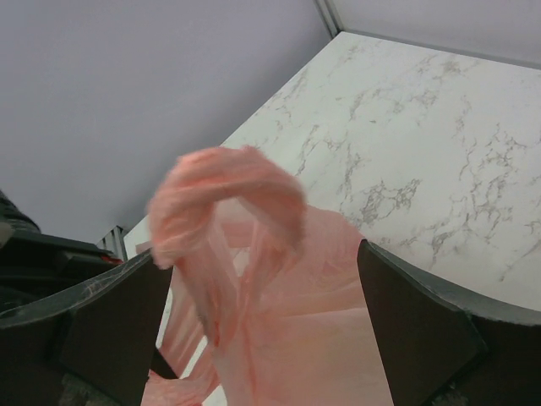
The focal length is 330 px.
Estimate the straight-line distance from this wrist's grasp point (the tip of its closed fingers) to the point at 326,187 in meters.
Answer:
0.393

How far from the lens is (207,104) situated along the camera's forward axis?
2.521ft

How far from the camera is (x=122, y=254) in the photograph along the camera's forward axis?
0.737 m

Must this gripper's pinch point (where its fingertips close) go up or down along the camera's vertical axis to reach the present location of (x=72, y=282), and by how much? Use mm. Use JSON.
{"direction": "down", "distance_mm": 24}

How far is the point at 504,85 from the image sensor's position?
1.496 ft

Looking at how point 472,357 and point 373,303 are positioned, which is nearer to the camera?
point 472,357

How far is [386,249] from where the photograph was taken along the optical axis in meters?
0.418

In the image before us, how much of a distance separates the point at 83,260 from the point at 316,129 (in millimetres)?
498

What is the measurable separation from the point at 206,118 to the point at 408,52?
45.1 cm

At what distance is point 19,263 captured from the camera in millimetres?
172

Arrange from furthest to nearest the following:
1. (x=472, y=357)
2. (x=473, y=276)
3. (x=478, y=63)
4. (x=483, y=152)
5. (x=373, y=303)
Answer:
(x=478, y=63) > (x=483, y=152) > (x=473, y=276) > (x=373, y=303) > (x=472, y=357)

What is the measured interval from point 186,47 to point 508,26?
561 mm

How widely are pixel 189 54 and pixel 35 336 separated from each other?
72.9 centimetres

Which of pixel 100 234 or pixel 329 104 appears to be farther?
pixel 100 234

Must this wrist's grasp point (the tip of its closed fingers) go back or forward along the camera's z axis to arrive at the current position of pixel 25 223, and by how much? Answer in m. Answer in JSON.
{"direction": "forward", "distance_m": 0.051}

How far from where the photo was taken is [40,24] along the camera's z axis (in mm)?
560

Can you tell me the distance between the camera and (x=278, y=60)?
0.793 metres

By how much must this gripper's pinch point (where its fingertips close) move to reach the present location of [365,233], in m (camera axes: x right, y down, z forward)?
(0.133, 0.019, 0.298)

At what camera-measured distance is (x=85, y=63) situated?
2.026 ft

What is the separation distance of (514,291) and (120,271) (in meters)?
0.369

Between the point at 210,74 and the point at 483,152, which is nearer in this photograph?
the point at 483,152

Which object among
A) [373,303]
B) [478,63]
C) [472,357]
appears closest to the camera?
[472,357]

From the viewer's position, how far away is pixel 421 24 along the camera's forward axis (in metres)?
0.580

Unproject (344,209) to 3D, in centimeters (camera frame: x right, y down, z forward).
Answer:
(11.1, 0.8, 48.6)

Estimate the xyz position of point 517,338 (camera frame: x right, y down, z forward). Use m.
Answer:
(0.042, 0.023, 0.055)

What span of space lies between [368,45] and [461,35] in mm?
188

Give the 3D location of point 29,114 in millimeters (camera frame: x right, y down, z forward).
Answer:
(-453, -168, 617)
